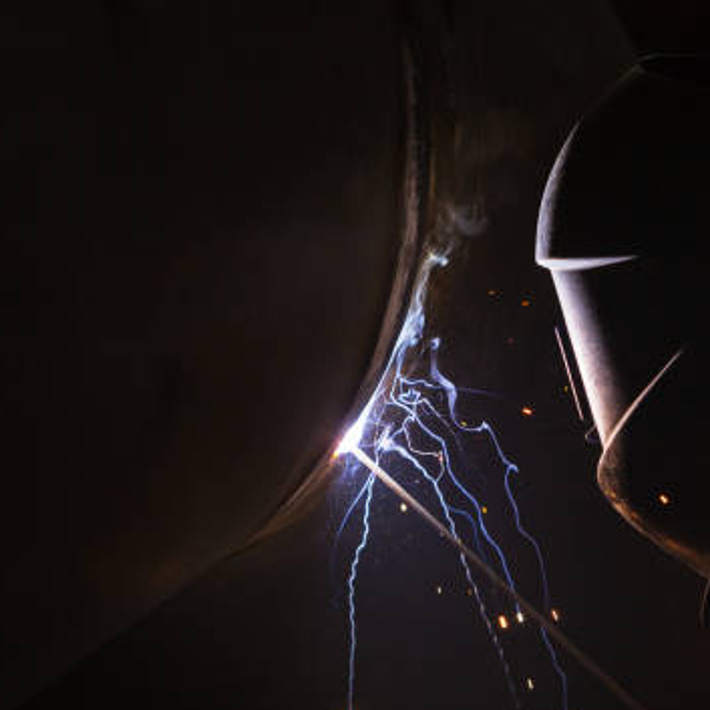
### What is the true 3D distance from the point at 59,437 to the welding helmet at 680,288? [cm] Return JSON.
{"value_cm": 37.6}

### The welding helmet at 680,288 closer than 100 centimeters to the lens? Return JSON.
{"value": true}

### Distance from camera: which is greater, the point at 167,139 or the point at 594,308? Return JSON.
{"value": "point at 594,308"}

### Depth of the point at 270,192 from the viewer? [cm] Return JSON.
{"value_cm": 44.4}

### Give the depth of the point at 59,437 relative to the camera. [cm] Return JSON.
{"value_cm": 38.9}

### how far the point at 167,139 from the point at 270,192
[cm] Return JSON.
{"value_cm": 6.1}

